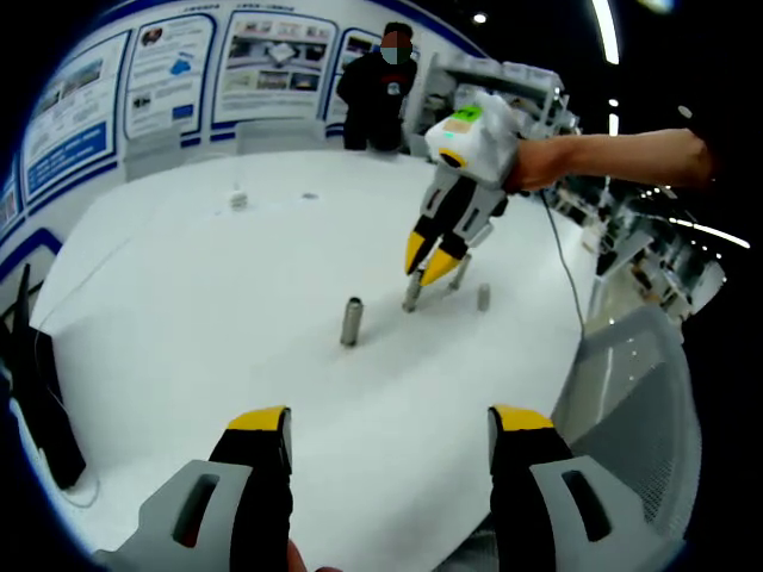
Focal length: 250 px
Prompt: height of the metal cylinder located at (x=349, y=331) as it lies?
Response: approx. 5.8 cm

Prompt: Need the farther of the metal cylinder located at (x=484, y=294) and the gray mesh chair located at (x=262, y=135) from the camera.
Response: the gray mesh chair

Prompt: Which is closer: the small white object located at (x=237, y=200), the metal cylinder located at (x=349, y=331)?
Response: the metal cylinder

